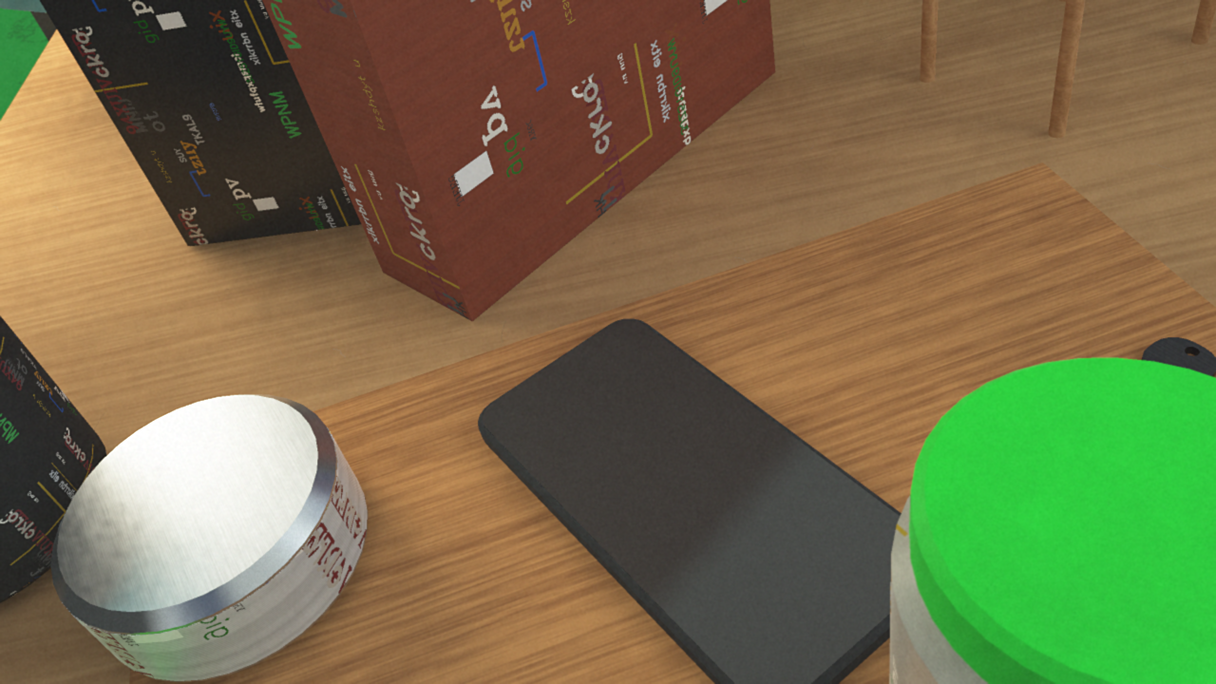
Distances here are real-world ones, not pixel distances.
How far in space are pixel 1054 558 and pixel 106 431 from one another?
0.338 metres

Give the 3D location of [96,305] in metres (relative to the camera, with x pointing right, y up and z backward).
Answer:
(-0.219, 0.016, -0.432)

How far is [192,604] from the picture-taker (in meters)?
0.264

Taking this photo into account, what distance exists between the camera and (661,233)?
396mm

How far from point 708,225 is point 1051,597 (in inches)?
10.53

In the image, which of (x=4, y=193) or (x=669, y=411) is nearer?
(x=669, y=411)

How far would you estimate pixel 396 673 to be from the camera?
27.7 centimetres

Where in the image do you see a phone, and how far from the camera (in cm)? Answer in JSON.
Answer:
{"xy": [703, 508], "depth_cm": 28.8}

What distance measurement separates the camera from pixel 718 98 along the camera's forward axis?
43.9cm

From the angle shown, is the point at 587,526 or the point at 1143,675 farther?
the point at 587,526

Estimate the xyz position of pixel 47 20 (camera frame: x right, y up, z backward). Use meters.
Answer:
(-0.374, 0.215, -0.673)

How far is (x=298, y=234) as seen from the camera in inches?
17.43

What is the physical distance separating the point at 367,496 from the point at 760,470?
127 mm

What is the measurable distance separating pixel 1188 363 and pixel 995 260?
0.237 ft

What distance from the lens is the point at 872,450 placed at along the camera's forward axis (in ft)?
0.989

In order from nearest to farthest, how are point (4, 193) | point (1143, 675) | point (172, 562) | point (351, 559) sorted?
point (1143, 675) < point (172, 562) < point (351, 559) < point (4, 193)

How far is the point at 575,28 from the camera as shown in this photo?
0.360 meters

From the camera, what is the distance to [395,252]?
387mm
